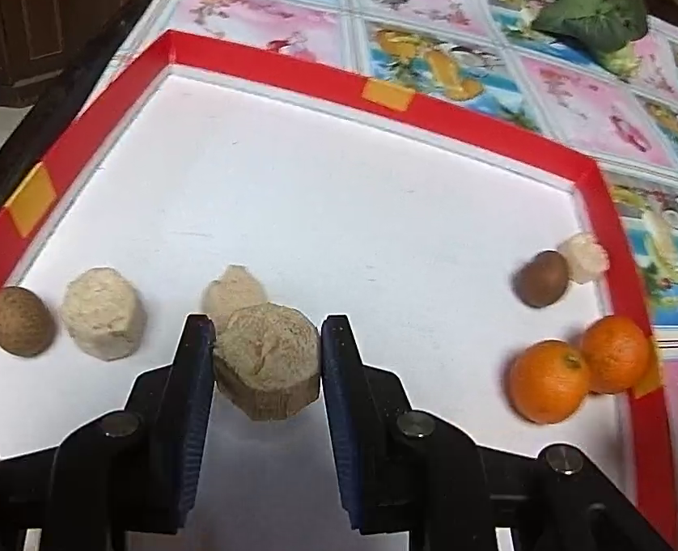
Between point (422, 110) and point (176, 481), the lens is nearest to point (176, 481).
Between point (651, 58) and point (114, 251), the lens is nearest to point (114, 251).
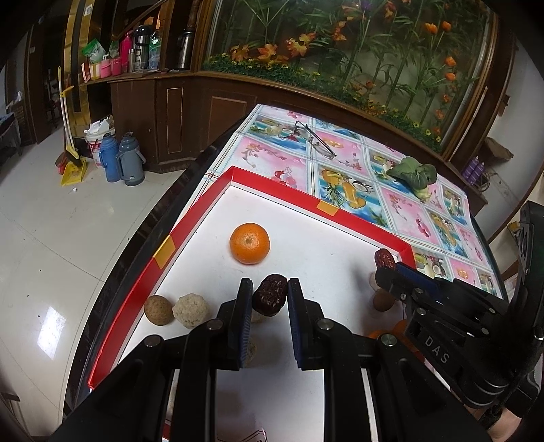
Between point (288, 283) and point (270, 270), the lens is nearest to point (288, 283).
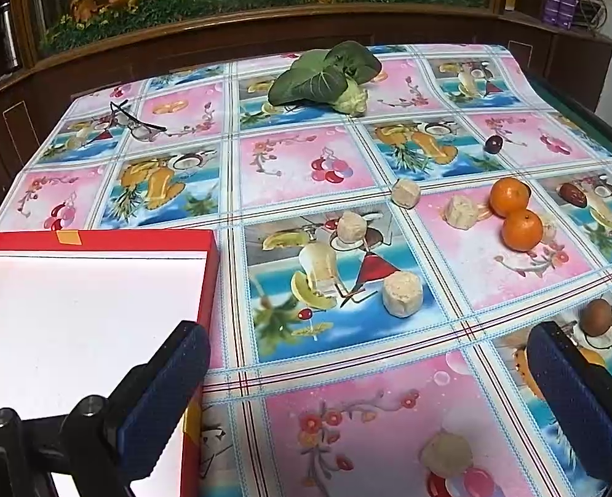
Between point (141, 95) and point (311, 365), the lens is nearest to point (311, 365).
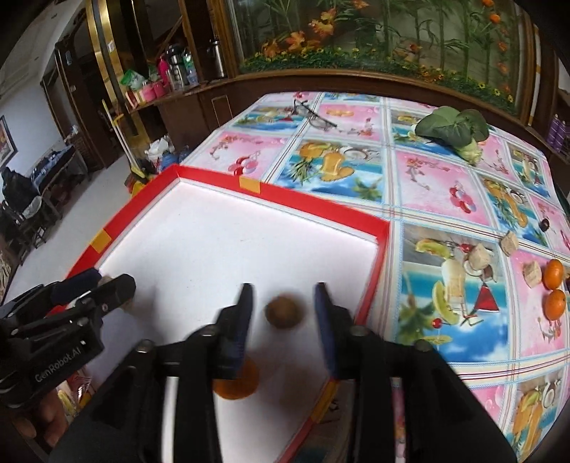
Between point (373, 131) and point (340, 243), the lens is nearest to point (340, 243).
